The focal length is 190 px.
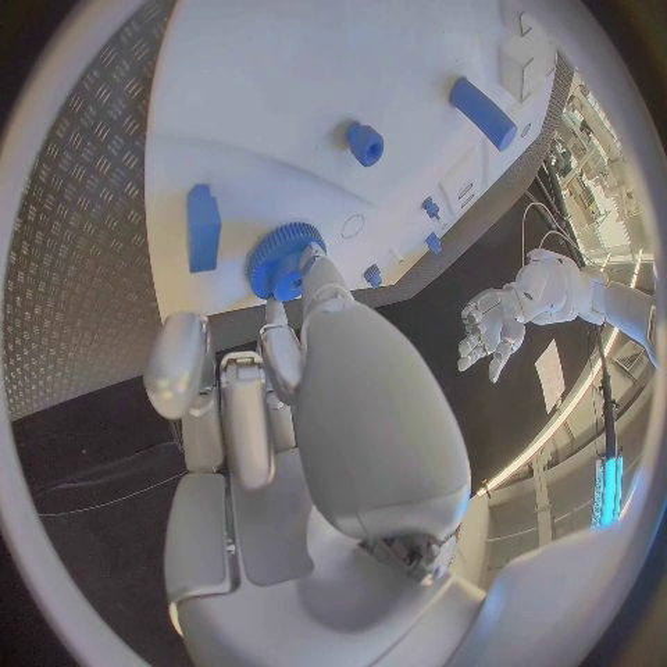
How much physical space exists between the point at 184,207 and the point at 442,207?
27.3 centimetres

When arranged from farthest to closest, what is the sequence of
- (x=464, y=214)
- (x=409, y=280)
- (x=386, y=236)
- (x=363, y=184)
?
(x=409, y=280), (x=464, y=214), (x=386, y=236), (x=363, y=184)

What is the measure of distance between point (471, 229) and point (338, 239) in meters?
0.45

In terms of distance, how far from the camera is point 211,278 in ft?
0.35

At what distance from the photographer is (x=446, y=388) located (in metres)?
0.88

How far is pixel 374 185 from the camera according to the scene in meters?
0.11

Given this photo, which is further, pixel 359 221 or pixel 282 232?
pixel 359 221

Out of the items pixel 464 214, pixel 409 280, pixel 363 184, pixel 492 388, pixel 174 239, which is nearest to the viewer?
pixel 174 239

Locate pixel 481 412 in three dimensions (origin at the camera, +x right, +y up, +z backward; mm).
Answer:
(866, -357, -808)

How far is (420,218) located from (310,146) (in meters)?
0.19

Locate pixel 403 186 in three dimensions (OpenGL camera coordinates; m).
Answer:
(0.062, 0.095, -0.127)

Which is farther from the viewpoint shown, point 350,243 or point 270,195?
point 350,243

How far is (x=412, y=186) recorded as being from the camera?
0.14 m

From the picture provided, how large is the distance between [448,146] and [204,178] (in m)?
0.18

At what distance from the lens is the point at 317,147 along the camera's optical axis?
69 millimetres

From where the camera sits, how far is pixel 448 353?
87.8 centimetres

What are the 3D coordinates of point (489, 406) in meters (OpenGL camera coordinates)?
(0.913, -0.332, -0.789)

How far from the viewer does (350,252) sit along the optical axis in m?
0.18

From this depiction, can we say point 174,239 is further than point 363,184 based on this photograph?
No

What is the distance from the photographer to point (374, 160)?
0.07 meters

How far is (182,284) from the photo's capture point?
95 mm

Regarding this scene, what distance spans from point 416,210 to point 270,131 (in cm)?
17.9

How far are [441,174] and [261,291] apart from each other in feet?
0.62
